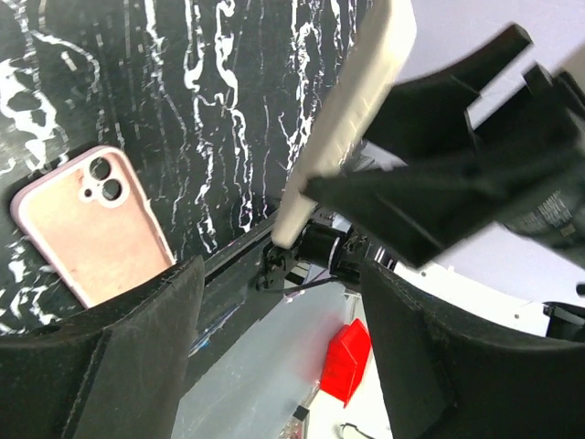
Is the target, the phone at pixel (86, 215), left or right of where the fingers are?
left

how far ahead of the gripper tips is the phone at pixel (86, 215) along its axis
about 0.076 metres

